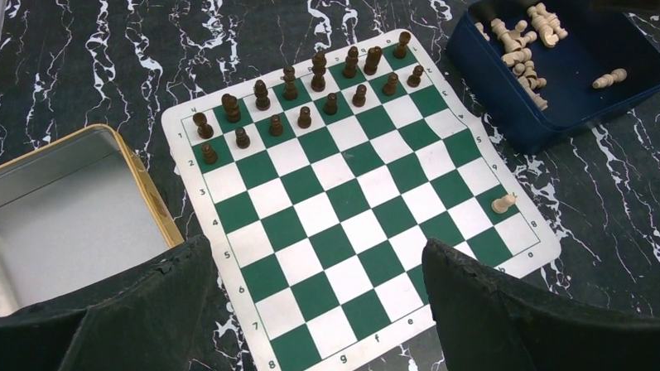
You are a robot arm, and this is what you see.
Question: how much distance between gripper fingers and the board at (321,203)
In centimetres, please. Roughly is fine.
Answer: 23 centimetres

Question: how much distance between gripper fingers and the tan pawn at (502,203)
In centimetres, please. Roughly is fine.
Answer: 30 centimetres

